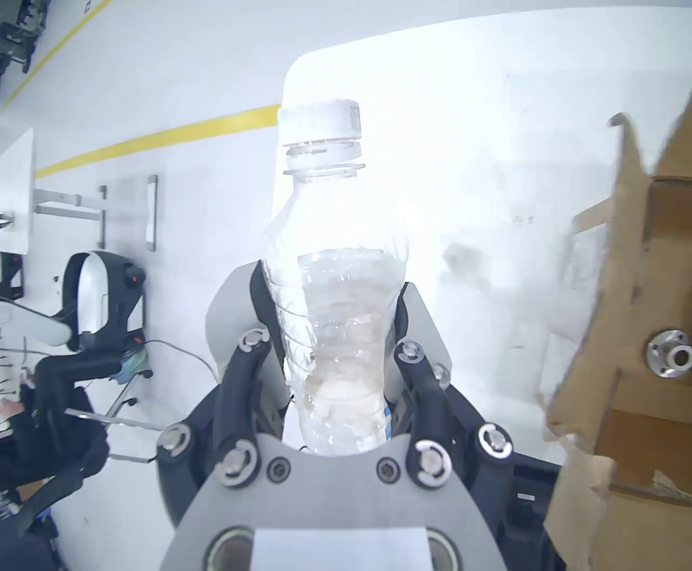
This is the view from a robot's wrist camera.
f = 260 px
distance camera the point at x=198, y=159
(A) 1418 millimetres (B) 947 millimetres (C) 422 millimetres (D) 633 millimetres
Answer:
A
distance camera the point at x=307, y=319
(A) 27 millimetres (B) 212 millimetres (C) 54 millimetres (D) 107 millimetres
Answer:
D
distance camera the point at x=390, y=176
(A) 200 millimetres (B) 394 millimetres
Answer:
B
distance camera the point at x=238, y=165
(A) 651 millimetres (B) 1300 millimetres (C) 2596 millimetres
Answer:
B
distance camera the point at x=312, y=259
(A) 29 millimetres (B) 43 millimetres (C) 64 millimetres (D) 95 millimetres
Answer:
D
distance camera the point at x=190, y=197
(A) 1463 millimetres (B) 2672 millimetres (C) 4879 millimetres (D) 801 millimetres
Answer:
A
